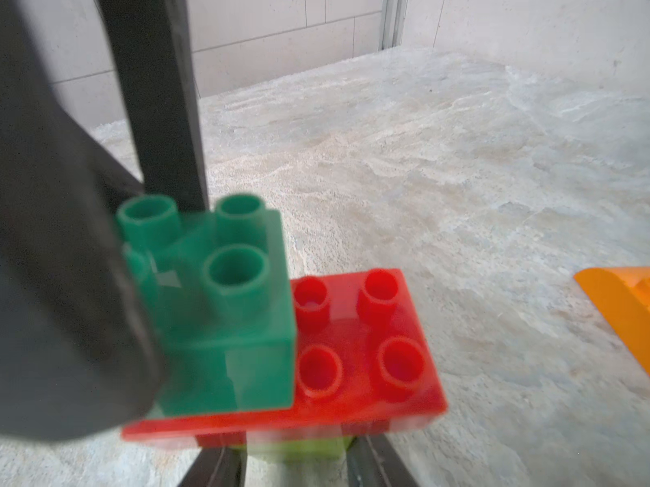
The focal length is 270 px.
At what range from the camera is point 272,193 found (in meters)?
0.24

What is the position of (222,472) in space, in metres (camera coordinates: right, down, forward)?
(-0.024, 0.050, 0.060)

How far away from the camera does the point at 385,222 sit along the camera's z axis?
0.689 ft

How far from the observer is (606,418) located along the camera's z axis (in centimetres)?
12.3

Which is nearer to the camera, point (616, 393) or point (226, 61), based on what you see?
point (616, 393)

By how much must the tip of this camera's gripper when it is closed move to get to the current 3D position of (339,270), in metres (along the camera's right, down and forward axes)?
(0.018, -0.038, 0.086)

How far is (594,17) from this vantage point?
34.0 cm

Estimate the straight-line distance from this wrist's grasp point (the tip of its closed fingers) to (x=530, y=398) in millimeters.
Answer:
106

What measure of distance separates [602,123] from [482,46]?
0.730ft

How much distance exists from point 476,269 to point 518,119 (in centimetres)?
21.5

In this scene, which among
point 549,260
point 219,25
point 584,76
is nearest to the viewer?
point 549,260

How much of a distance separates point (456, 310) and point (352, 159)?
16.8 centimetres

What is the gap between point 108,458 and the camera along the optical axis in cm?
10.6

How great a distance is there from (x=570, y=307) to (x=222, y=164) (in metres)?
0.29

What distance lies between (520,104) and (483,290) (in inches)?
10.65

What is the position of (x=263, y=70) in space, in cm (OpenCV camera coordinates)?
(-11.7, -29.7, 51.0)

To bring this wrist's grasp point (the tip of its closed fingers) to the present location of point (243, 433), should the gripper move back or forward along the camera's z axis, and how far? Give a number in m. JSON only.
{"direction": "back", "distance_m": 0.043}

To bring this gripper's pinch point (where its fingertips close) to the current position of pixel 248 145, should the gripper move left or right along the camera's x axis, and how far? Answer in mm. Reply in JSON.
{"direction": "left", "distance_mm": 78}

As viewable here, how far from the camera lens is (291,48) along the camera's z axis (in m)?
0.52

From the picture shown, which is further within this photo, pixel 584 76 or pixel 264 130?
pixel 584 76

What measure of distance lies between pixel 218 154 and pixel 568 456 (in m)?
0.33

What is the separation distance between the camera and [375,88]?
0.40 metres

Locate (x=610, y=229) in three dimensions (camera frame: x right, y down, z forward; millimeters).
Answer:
(183, -8, 200)

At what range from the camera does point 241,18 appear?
1.492 feet

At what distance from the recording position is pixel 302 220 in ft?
0.71

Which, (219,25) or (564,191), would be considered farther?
(219,25)

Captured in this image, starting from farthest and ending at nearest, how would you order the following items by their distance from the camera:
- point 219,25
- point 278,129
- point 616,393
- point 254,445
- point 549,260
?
point 219,25
point 278,129
point 549,260
point 616,393
point 254,445
